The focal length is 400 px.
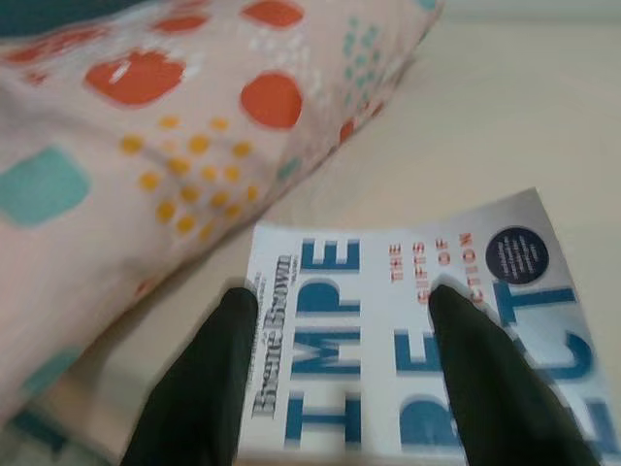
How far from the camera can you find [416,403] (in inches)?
8.08

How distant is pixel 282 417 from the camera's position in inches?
8.25

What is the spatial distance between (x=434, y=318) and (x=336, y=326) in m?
0.14

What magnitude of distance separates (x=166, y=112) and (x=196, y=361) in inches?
9.99

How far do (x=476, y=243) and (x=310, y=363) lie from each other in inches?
4.89

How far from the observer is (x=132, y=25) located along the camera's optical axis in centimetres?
37.2

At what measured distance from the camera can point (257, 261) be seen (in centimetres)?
26.5

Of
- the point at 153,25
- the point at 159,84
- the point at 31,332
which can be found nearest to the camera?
the point at 31,332

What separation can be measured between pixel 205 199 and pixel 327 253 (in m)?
0.10

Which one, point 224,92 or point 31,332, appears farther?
point 224,92

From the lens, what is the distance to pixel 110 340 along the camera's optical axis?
28.4cm

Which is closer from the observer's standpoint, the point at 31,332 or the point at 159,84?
the point at 31,332

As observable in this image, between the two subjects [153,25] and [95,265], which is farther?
[153,25]

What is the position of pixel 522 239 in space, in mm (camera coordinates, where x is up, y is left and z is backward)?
(-4, -118, -223)

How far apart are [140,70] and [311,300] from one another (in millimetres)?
221

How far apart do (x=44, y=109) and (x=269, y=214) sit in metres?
0.19

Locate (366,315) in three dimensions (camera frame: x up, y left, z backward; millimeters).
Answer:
(-50, -32, -240)

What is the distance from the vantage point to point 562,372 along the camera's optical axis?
204 millimetres

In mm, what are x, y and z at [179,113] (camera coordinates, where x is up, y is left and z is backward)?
(87, 99, -290)

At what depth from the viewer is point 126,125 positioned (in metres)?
0.27

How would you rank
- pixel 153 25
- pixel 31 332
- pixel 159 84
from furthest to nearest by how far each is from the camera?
1. pixel 153 25
2. pixel 159 84
3. pixel 31 332

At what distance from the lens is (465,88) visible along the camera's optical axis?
0.51 meters

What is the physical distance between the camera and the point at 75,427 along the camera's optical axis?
12.86 inches
